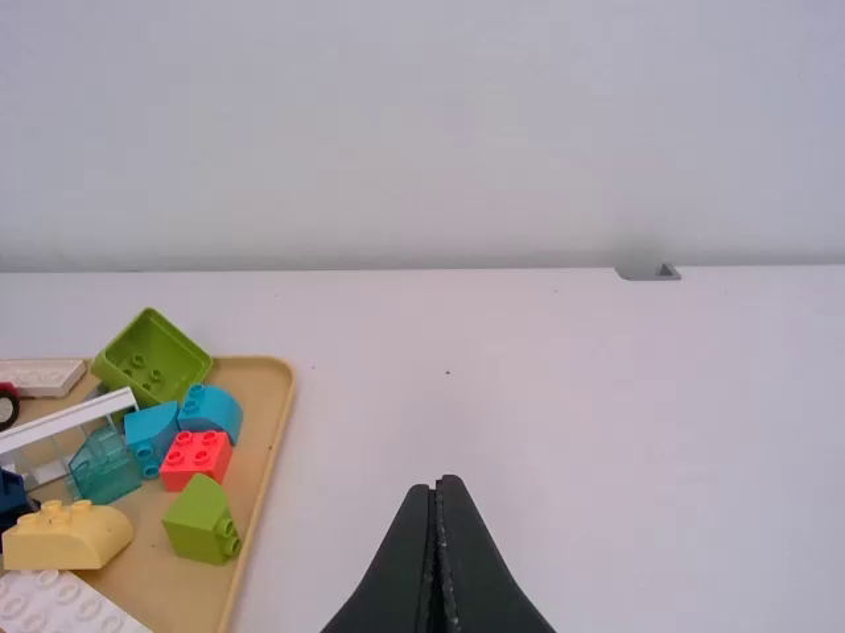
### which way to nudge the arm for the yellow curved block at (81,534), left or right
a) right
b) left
b

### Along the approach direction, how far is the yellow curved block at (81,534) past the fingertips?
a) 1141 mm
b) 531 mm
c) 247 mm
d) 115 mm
d

